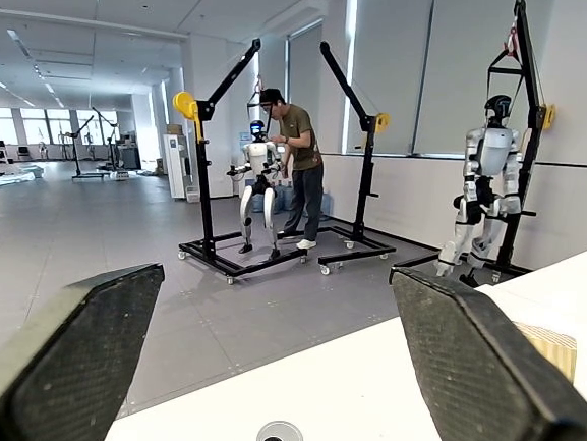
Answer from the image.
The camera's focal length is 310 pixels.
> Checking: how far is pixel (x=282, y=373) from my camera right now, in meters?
The depth is 0.467 meters.
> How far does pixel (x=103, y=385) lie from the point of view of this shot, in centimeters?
About 6.8 centimeters.
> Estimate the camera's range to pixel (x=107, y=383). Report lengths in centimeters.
6.9 centimeters or so.
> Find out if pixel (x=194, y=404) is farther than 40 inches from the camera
no
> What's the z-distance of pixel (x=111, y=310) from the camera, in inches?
Close to 2.8 inches.
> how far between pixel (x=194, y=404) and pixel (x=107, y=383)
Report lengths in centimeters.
Close to 41.1 centimeters.
